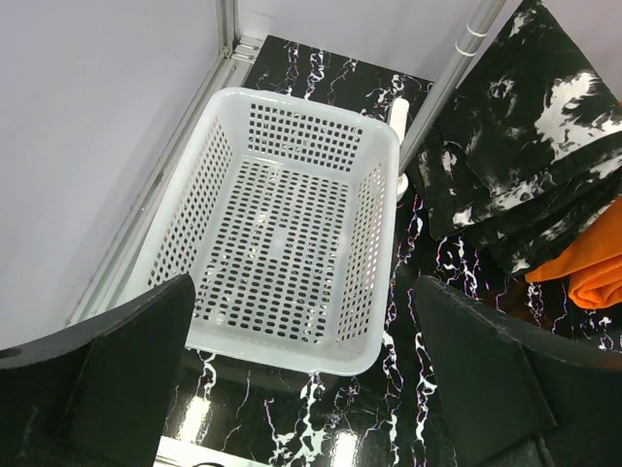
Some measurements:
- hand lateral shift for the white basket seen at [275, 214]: Left 2.1 in
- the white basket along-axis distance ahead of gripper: 11.9 in
